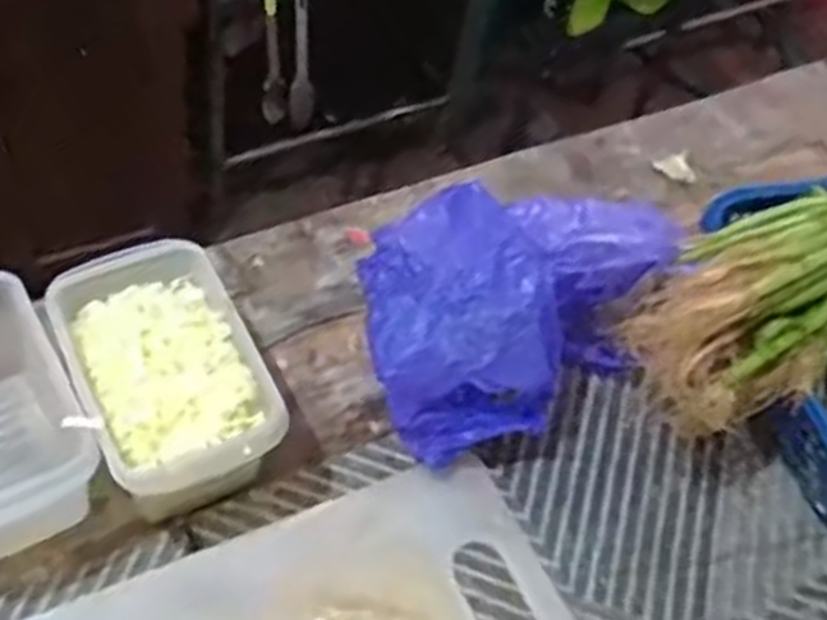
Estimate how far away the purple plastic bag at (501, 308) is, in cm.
65.5
